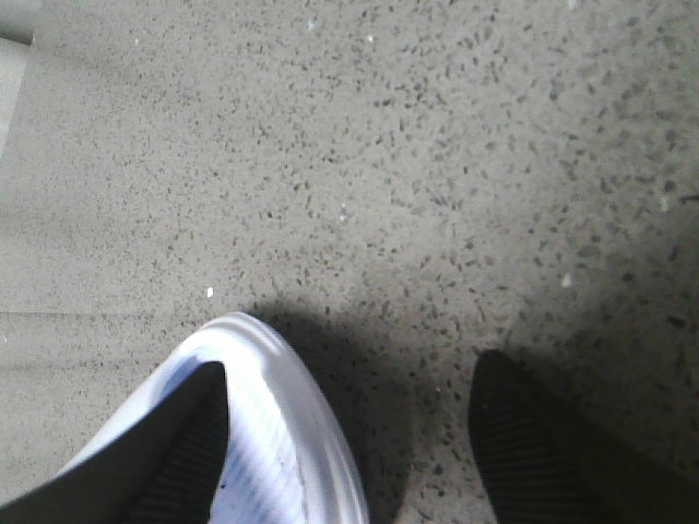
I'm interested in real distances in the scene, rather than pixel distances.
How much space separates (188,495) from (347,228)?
9.6 centimetres

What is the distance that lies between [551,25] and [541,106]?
0.063 ft

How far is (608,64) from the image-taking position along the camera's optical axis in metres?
0.12

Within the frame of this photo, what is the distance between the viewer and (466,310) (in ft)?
0.44

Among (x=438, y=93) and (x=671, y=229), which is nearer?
(x=671, y=229)

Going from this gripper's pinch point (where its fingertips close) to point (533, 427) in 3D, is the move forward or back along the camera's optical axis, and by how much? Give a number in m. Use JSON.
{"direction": "back", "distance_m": 0.033}

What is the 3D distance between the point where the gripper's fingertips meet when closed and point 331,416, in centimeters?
2.3

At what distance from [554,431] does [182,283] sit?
0.19 m

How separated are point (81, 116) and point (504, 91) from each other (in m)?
0.30

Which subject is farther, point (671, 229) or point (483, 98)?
point (483, 98)

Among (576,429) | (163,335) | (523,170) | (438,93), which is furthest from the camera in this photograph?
(163,335)

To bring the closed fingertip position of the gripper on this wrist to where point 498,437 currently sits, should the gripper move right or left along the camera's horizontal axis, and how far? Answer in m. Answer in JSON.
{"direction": "right", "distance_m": 0.026}

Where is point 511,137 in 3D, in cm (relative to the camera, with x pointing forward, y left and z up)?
(13.1, -3.9, 2.8)

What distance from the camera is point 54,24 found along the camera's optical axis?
0.40 meters

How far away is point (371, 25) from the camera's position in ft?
0.55

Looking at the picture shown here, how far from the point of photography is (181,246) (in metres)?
0.24

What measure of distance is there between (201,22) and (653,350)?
227 millimetres

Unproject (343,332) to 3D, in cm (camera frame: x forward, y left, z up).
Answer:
(16.4, 0.3, -2.5)

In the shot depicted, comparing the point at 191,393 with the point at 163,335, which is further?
the point at 163,335

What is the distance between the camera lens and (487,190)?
134mm

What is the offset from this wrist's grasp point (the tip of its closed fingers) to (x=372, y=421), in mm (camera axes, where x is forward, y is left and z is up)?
(35, -5, -17)

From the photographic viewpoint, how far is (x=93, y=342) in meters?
0.30

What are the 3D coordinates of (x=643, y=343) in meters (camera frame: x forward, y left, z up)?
(0.106, -0.057, -0.018)

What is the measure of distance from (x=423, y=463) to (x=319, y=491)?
29mm

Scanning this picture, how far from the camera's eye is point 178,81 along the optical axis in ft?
0.84

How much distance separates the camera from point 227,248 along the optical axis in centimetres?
21.3

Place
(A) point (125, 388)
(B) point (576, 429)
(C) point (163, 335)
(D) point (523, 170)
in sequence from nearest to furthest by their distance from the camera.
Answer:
(B) point (576, 429) → (D) point (523, 170) → (C) point (163, 335) → (A) point (125, 388)
